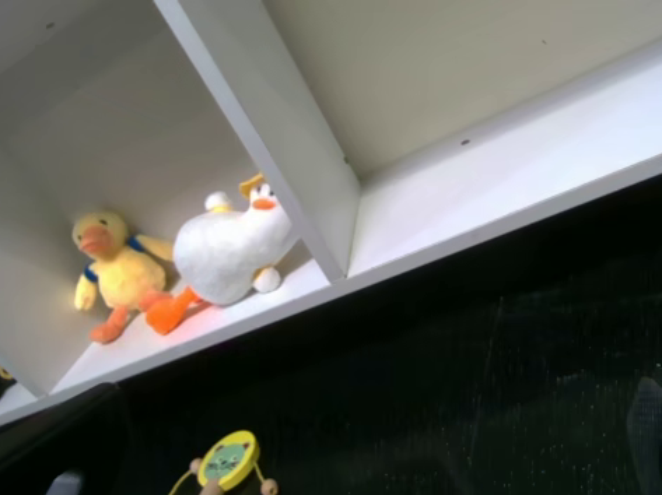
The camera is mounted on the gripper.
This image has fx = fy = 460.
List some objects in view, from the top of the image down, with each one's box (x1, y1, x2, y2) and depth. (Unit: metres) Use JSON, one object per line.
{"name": "white duck plush toy", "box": [147, 175, 298, 334], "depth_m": 0.354}
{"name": "yellow duck plush toy", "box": [71, 213, 172, 344], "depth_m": 0.474}
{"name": "white shelf", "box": [53, 246, 329, 396], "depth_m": 0.408}

